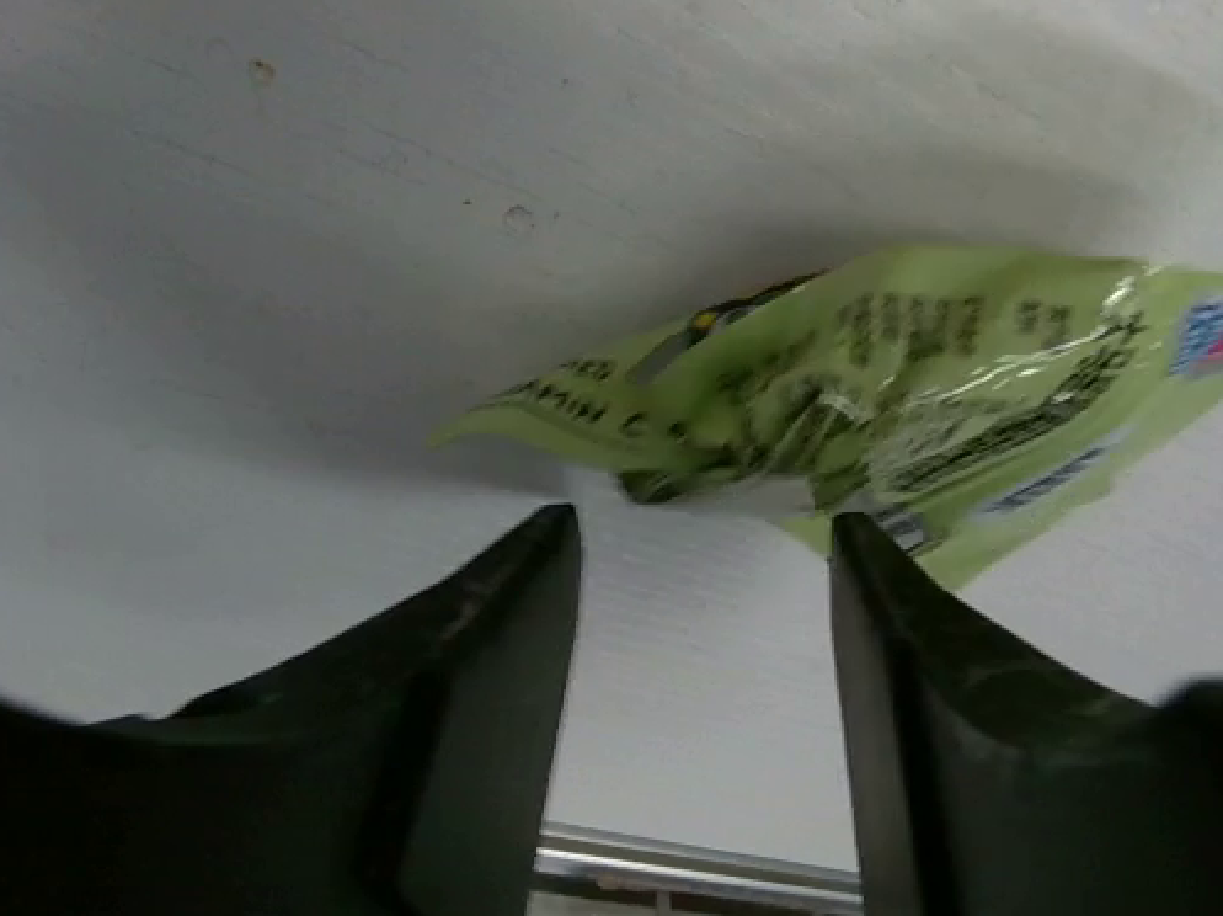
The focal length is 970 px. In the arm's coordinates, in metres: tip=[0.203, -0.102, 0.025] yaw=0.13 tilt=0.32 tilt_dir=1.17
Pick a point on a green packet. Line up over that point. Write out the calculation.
Green packet: pixel (943, 390)
Spot straight below the gripper: (692, 479)
Gap right in the picture: about 0.028 m
Gap up in the picture: about 0.036 m
Picture right, in the arm's axes = (cos(yaw), sin(yaw)) = (cos(0.13), sin(0.13)) = (0.992, 0.130)
Picture up, in the arm's axes = (-sin(yaw), cos(yaw)) = (-0.130, 0.992)
Move = gap right * picture right + gap up * picture up = 0.028 * (0.992, 0.130) + 0.036 * (-0.130, 0.992) = (0.023, 0.039) m
New position = tip + move = (0.203, -0.102) + (0.023, 0.039) = (0.226, -0.063) m
Distance to move = sqrt(0.023^2 + 0.039^2) = 0.045 m
Lined up already (within 0.02 m)? 0.045 >= 0.02, so no
